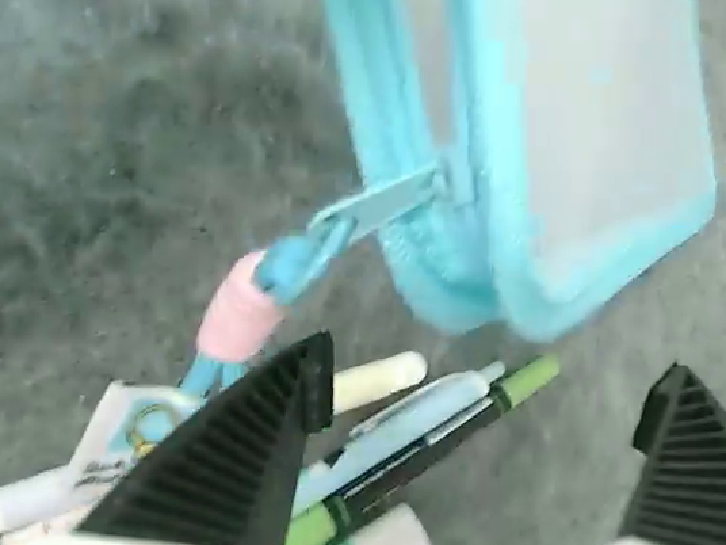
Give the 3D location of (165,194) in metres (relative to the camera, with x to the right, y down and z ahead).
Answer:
(-0.061, -0.024, 0.191)

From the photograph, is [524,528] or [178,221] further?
[524,528]

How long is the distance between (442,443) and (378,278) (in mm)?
60

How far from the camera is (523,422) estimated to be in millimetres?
229

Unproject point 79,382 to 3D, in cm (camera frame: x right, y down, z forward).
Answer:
(-8.1, 3.2, 18.1)

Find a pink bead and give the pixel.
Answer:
(240, 312)

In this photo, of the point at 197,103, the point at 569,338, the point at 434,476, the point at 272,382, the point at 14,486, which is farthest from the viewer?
the point at 569,338

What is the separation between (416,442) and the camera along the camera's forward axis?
0.672 feet

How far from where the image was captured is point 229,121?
198 mm

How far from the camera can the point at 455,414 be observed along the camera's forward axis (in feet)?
0.691

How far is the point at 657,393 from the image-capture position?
0.363 ft

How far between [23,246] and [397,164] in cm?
11.5

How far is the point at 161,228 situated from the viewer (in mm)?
190

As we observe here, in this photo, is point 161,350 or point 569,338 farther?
point 569,338

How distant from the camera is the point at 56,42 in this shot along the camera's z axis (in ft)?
0.600

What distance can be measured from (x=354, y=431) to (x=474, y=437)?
4.7 centimetres

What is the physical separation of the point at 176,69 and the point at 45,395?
10.4 cm

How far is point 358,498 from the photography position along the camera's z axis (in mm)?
197
